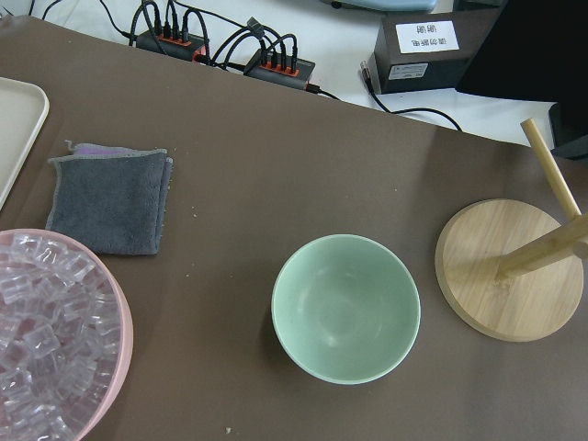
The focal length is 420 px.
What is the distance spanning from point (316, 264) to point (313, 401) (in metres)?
0.133

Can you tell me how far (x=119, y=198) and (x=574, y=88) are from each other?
1.678 feet

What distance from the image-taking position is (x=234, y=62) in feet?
2.124

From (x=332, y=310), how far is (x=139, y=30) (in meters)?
0.543

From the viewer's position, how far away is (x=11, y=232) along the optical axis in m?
0.370

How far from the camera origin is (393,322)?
401 mm

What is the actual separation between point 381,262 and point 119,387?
10.15 inches

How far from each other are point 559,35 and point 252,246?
36.1 cm

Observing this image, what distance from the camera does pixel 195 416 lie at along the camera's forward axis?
410mm

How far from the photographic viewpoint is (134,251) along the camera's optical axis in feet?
1.483

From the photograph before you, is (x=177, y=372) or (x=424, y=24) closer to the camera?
(x=177, y=372)

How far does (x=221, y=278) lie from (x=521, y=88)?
0.388 metres

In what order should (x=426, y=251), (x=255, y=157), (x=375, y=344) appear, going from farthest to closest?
(x=255, y=157) → (x=426, y=251) → (x=375, y=344)

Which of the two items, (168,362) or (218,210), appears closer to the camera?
(168,362)

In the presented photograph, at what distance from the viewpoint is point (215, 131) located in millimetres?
507

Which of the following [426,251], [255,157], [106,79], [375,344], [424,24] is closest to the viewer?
[375,344]

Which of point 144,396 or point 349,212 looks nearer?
point 144,396

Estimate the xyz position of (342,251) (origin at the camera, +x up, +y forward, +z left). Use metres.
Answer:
(-0.031, 0.414, -0.046)

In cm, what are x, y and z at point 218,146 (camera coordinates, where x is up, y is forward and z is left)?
(8.6, 50.1, 9.1)

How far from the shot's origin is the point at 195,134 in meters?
0.507

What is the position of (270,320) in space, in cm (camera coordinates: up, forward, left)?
(-10.4, 43.9, 2.5)

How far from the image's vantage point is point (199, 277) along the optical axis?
17.84 inches

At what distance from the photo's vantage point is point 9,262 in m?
0.380
